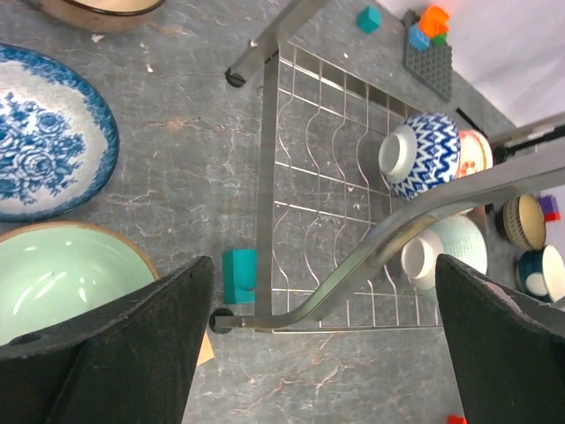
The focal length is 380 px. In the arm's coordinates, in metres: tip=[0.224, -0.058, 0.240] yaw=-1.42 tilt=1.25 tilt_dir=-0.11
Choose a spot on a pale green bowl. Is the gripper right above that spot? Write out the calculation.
Pale green bowl: at (56, 268)
Spot straight below the gripper: (154, 294)
Error right in the image ≈ -0.076 m
Error up in the image ≈ 0.012 m
Image right, in the arm's axes = (cos(yaw), sin(yaw)) = (cos(-1.42), sin(-1.42)) = (0.150, -0.989)
Image up, in the arm's axes = (-sin(yaw), cos(yaw)) = (0.989, 0.150)
Move = error right * image right + error up * image up = -0.076 * (0.150, -0.989) + 0.012 * (0.989, 0.150) = (0.000, 0.077) m
Target = tip + move = (0.224, -0.058) + (0.000, 0.077) = (0.224, 0.019) m
Length of the move = sqrt(0.000^2 + 0.077^2) = 0.077 m
Lined up (within 0.02 m)? 0.077 >= 0.02, so no
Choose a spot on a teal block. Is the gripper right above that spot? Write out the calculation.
Teal block: at (240, 258)
Spot straight below the gripper: (154, 294)
Error right in the image ≈ 0.066 m
Error up in the image ≈ 0.034 m
Image right, in the arm's axes = (cos(yaw), sin(yaw)) = (cos(-1.42), sin(-1.42)) = (0.150, -0.989)
Image up, in the arm's axes = (-sin(yaw), cos(yaw)) = (0.989, 0.150)
Move = error right * image right + error up * image up = 0.066 * (0.150, -0.989) + 0.034 * (0.989, 0.150) = (0.044, -0.060) m
Target = tip + move = (0.224, -0.058) + (0.044, -0.060) = (0.268, -0.118) m
Length of the move = sqrt(0.044^2 + (-0.060)^2) = 0.074 m
Lined up (within 0.02 m)? 0.074 >= 0.02, so no
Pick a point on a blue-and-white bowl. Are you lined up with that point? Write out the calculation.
Blue-and-white bowl: at (419, 150)
Spot straight below the gripper: (154, 294)
Error right in the image ≈ 0.229 m
Error up in the image ≈ 0.158 m
Image right, in the arm's axes = (cos(yaw), sin(yaw)) = (cos(-1.42), sin(-1.42)) = (0.150, -0.989)
Image up, in the arm's axes = (-sin(yaw), cos(yaw)) = (0.989, 0.150)
Move = error right * image right + error up * image up = 0.229 * (0.150, -0.989) + 0.158 * (0.989, 0.150) = (0.191, -0.203) m
Target = tip + move = (0.224, -0.058) + (0.191, -0.203) = (0.415, -0.261) m
Length of the move = sqrt(0.191^2 + (-0.203)^2) = 0.279 m
Lined up (within 0.02 m)? 0.279 >= 0.02, so no
